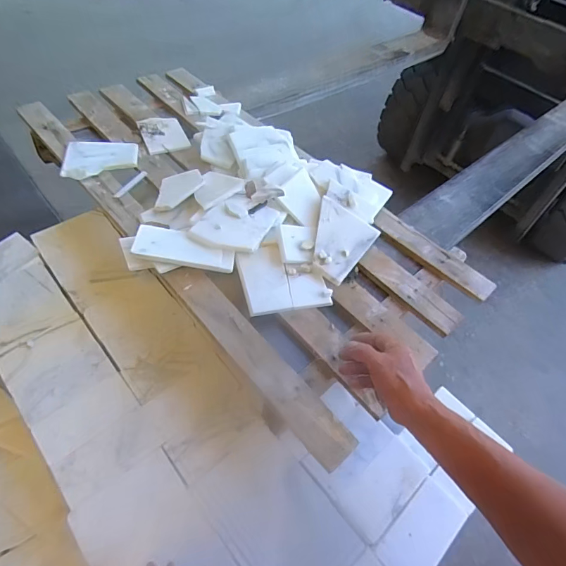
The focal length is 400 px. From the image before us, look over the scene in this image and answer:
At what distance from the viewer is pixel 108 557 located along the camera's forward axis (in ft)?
1.770

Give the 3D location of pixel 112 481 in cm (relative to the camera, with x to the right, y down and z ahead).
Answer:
(-25.8, 30.1, 59.8)

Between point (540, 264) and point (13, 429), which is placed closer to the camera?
point (13, 429)

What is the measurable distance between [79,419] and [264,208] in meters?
0.471

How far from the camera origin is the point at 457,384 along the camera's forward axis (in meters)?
1.624

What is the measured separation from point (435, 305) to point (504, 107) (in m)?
1.810

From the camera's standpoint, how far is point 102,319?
2.452ft

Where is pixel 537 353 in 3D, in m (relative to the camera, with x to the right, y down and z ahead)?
(1.141, 0.317, 1.775)

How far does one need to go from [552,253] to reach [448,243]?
60.53 inches

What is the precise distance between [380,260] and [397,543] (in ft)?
1.498

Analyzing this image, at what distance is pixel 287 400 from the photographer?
55.4 cm

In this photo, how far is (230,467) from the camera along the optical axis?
62.0 cm

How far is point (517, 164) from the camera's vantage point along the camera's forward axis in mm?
1094

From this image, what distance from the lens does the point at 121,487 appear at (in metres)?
0.594

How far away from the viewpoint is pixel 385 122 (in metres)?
2.383

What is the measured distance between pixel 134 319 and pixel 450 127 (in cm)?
214.0

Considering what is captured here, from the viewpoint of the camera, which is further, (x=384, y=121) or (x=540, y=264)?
(x=384, y=121)

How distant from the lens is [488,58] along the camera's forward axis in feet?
6.204

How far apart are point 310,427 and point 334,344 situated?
0.138m

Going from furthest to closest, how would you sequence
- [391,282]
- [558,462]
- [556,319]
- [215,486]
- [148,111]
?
1. [556,319]
2. [558,462]
3. [148,111]
4. [391,282]
5. [215,486]

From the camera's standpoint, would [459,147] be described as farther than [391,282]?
Yes

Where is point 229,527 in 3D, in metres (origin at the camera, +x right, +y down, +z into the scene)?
(-0.077, 0.355, 0.574)

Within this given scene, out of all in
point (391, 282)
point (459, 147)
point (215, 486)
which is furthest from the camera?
point (459, 147)
